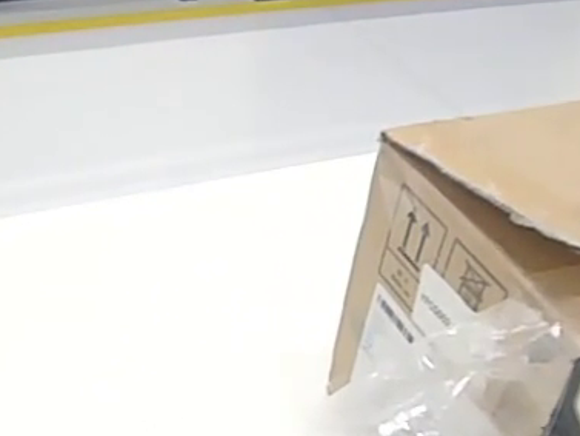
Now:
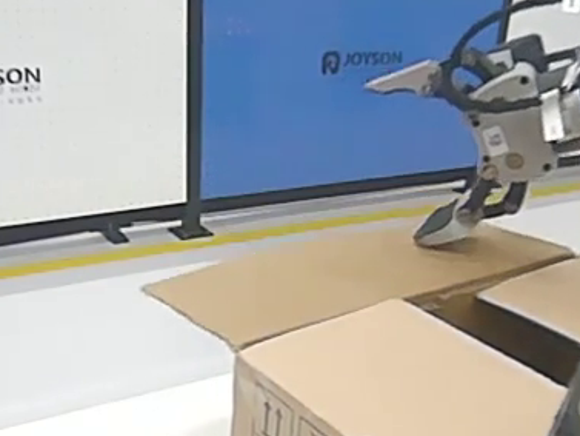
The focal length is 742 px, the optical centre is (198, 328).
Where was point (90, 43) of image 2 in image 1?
out of view
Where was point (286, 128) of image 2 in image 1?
out of view
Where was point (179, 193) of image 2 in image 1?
out of view
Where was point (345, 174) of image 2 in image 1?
out of view
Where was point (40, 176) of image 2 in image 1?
out of view
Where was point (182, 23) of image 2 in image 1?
out of view
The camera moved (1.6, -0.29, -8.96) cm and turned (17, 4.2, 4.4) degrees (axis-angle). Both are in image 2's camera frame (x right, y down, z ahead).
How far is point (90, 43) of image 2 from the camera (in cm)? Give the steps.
In image 1: out of view, so can't triangulate
Estimated depth ≈ 246.2 cm
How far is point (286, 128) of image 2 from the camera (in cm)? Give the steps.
In image 1: out of view, so can't triangulate
Estimated depth ≈ 285.4 cm
